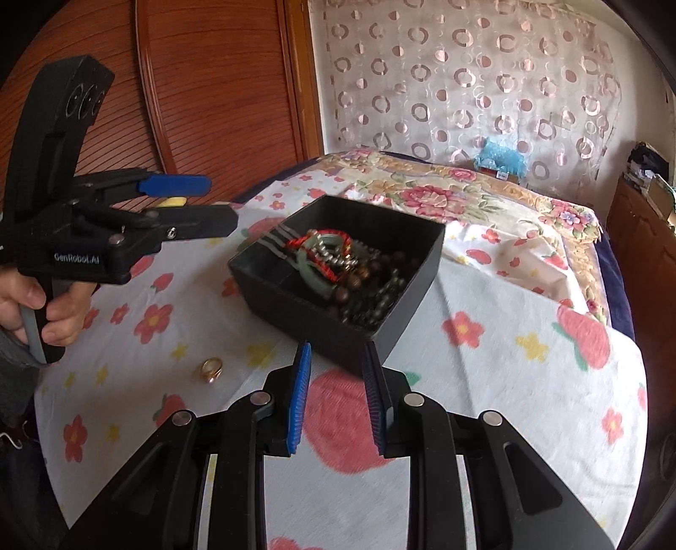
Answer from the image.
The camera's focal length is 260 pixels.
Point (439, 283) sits 23 cm from the camera.
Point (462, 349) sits 18 cm from the camera.
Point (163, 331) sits 22 cm from the camera.
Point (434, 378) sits 16 cm from the camera.
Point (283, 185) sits 95 cm from the camera.
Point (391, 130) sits 177 cm from the camera.
